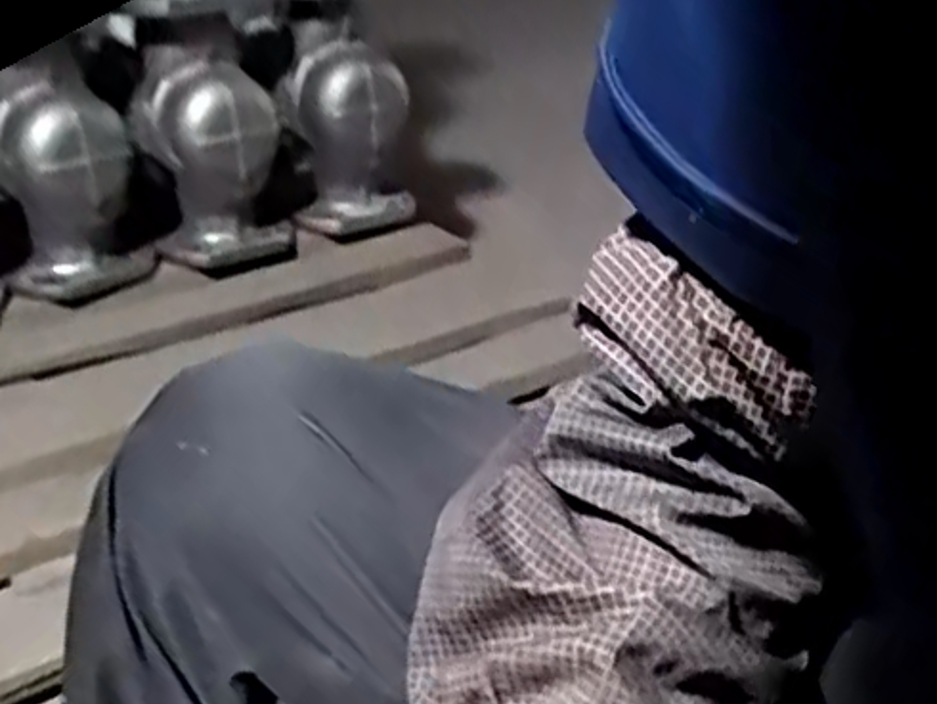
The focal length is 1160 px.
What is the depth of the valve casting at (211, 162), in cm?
118.3
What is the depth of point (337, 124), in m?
1.230
